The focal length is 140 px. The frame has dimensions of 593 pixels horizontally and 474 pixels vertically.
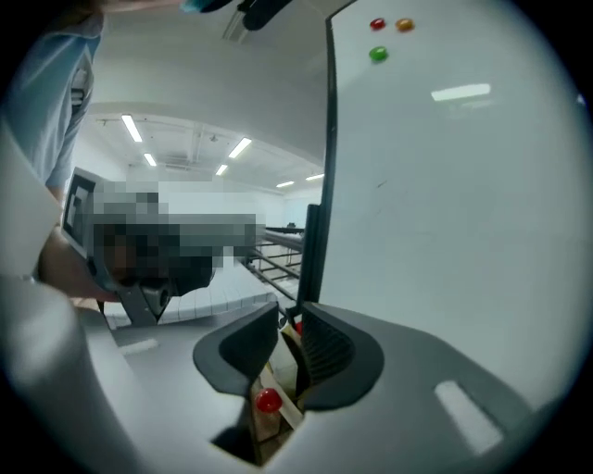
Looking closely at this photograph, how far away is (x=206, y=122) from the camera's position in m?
1.195

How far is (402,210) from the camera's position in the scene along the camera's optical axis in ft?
0.381

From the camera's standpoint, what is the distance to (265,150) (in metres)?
4.092

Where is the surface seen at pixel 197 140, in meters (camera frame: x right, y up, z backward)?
(-2.914, 2.860, -3.222)

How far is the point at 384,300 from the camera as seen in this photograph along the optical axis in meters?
0.130

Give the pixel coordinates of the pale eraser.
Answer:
[283, 362]

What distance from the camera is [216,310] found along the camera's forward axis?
0.511m

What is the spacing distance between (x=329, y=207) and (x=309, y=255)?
3.01 inches

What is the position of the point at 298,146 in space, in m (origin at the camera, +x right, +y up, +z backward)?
(0.054, 1.312, -1.869)

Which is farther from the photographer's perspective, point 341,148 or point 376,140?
point 341,148

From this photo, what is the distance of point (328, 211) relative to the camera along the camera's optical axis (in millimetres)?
190

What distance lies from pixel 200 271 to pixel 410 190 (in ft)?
0.700

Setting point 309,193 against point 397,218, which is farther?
point 309,193

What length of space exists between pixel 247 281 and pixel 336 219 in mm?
758

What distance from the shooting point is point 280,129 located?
1638mm

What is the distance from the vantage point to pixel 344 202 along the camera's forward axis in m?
0.171

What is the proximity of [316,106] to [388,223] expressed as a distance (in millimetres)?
2573

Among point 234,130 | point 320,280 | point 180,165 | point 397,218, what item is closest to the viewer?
point 397,218
